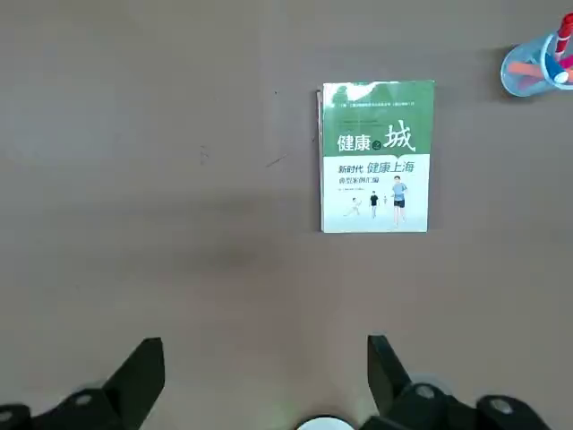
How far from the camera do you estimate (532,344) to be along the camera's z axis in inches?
26.17

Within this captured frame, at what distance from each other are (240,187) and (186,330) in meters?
0.30

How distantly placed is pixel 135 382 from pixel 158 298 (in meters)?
0.59

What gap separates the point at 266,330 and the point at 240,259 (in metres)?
0.15

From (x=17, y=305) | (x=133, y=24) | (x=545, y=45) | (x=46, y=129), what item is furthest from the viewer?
(x=17, y=305)

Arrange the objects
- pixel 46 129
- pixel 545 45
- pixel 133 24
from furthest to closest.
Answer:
pixel 46 129, pixel 133 24, pixel 545 45

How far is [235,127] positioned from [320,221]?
22.2 centimetres

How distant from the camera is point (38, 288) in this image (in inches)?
26.09

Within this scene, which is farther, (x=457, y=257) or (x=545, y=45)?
(x=457, y=257)

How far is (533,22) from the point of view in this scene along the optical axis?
55.4 cm

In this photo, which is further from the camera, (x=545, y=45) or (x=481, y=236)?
(x=481, y=236)

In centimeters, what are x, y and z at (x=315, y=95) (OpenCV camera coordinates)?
(4.7, -20.3, 58.1)

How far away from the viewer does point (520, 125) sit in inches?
23.08

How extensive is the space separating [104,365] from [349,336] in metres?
0.49

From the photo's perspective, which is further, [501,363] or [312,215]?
[501,363]

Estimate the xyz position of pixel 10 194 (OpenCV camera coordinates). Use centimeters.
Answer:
(-50.5, -4.0, 62.6)

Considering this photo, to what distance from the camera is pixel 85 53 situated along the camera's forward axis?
1.887 feet

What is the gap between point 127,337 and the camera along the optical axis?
0.68 metres

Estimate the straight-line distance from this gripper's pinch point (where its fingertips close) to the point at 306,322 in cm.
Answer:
53.3

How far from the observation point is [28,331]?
0.68 m

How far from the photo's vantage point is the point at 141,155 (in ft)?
2.00

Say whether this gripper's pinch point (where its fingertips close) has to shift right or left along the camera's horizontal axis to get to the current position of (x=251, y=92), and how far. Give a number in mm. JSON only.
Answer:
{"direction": "left", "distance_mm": 53}

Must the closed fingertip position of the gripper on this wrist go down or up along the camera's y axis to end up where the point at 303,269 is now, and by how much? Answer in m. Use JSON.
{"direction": "down", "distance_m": 0.043}

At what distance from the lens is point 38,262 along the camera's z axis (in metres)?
0.65

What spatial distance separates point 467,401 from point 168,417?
0.61 meters

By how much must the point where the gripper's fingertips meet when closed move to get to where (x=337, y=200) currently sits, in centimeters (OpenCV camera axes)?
(9.2, -8.2, 42.0)

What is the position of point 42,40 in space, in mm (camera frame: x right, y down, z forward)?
(-407, -292, 572)
